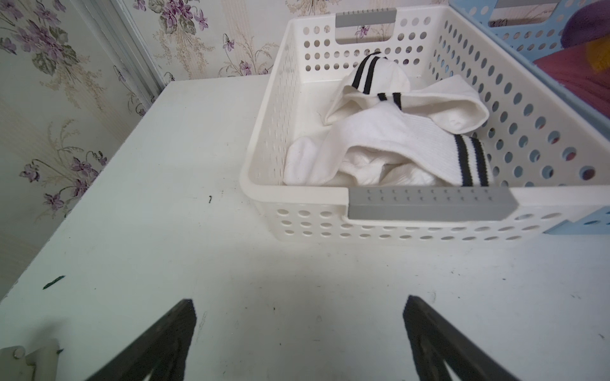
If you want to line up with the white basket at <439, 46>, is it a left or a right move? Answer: Right.
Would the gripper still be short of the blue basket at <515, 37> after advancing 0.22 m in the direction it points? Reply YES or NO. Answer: YES.
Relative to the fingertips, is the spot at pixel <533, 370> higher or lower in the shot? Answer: Lower.
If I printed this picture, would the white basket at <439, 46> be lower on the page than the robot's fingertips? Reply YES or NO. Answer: NO.
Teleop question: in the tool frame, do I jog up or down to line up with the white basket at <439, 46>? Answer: Up.
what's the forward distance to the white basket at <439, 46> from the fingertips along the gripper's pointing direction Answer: 0.267 m.
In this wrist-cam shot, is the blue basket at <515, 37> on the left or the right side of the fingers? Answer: Right.
